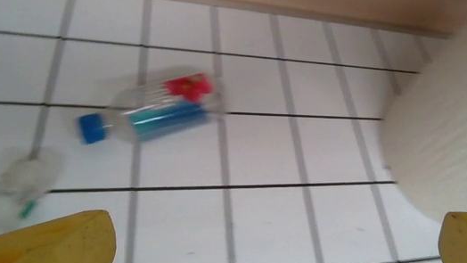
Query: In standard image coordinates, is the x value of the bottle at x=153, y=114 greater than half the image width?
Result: No.
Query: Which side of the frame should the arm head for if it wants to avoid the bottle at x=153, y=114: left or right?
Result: Right.
